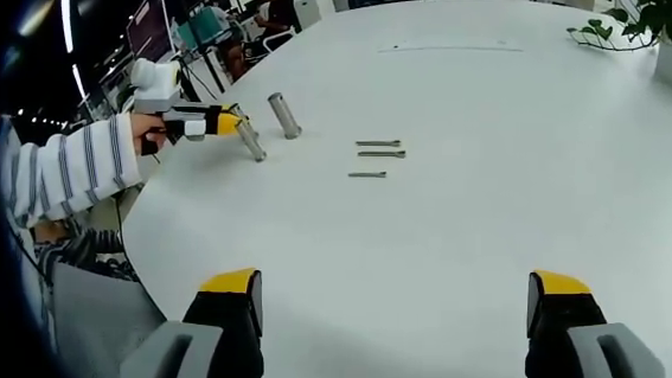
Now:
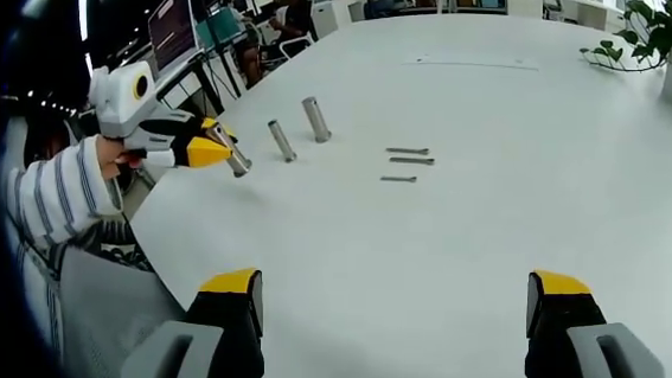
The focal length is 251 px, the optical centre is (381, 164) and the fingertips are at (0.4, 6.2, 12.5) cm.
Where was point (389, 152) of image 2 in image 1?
[358, 145]
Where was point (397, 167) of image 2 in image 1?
[366, 162]
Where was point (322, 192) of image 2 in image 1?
[289, 192]
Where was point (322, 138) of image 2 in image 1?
[292, 134]
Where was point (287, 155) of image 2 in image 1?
[256, 155]
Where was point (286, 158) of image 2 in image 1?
[255, 157]
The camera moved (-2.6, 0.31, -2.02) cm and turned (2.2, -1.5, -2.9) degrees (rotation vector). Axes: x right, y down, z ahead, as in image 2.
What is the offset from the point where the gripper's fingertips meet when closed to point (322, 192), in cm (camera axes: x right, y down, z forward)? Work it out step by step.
Match in image 1: (289, 192)
Lens distortion: too large to triangulate
Depth by eye ~ 27.8 cm
Right of the camera = (x - centre x) * depth / focal length = (322 - 381) * 27.8 / 251 = -6.5 cm
Down from the camera = (y - centre y) * depth / focal length = (192 - 164) * 27.8 / 251 = 3.1 cm
Offset = (right, down, depth) - fingertips = (-6.5, 3.1, 27.8) - (0.4, 6.2, 12.5) = (-6.9, -3.1, 15.3) cm
Between the fingers? no
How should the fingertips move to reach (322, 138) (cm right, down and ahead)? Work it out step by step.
Match in image 1: (292, 134)
Lens distortion: too large to triangulate
Depth by eye ~ 34.8 cm
Right of the camera ~ -8.3 cm
Down from the camera ~ -3.8 cm
Offset = (right, down, depth) - fingertips = (-8.3, -3.8, 34.8) - (0.4, 6.2, 12.5) = (-8.7, -10.0, 22.3) cm
Between the fingers? no
